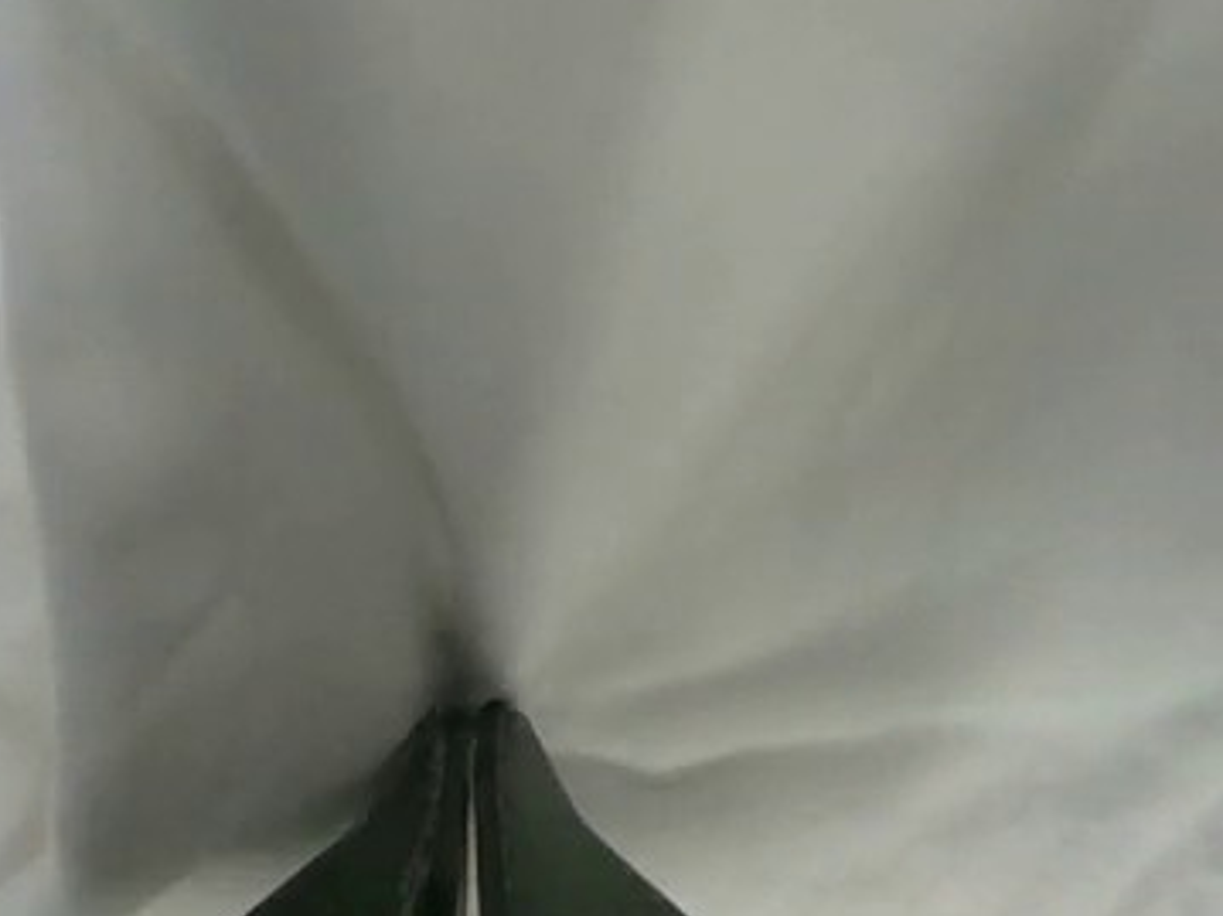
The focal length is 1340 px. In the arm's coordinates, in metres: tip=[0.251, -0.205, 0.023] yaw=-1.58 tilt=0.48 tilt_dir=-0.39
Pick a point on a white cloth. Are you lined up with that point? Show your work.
White cloth: at (853, 260)
Spot straight below the gripper: (450, 696)
Error right in the picture ≈ 0.044 m
Error up in the picture ≈ 0.051 m
Picture right, in the arm's axes = (cos(yaw), sin(yaw)) = (cos(-1.58), sin(-1.58)) = (-0.009, -1.000)
Picture up, in the arm's axes = (-sin(yaw), cos(yaw)) = (1.000, -0.009)
Move = error right × picture right + error up × picture up = 0.044 × (-0.009, -1.000) + 0.051 × (1.000, -0.009) = (0.051, -0.044) m
Target = tip + move = (0.251, -0.205) + (0.051, -0.044) = (0.302, -0.249) m
Distance to move = √(0.051² + (-0.044)²) = 0.067 m
Lined up (within 0.02 m)? 0.067 ≥ 0.02, so no
